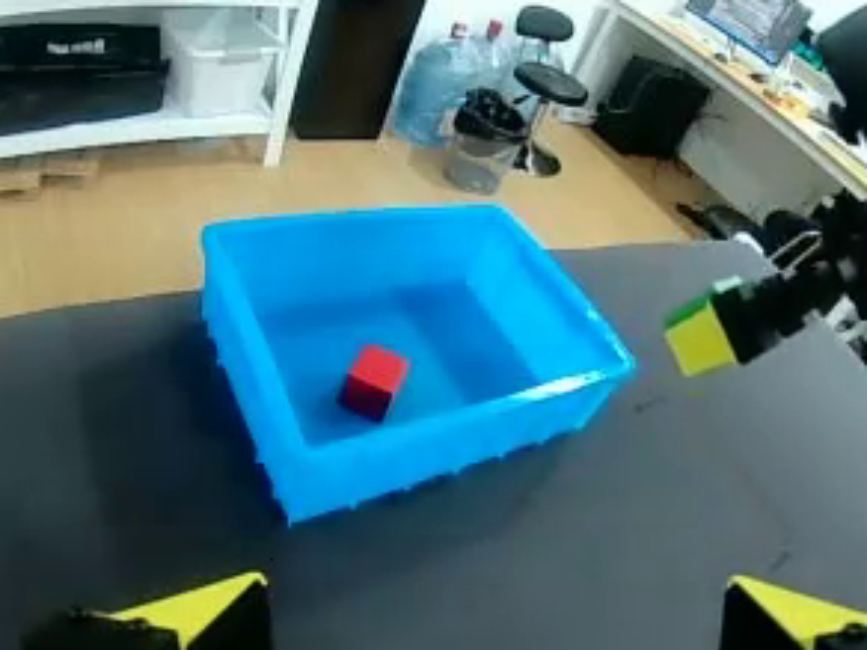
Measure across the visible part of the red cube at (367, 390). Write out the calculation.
Actual size ≈ 4.2 cm
Opposite edges: (356, 414), (388, 351)
Size in pixels = √((388 − 356)² + (414 − 351)²) = 71 px
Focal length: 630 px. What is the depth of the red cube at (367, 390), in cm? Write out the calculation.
Depth = focal length × actual size / size in pixels = 630 × 4.2 / 71 = 37.3 cm
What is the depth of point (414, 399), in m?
0.389
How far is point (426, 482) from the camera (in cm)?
35.3
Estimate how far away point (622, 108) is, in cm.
277.2
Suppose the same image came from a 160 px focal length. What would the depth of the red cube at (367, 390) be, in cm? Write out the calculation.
Depth = focal length × actual size / size in pixels = 160 × 4.2 / 71 = 9.5 cm
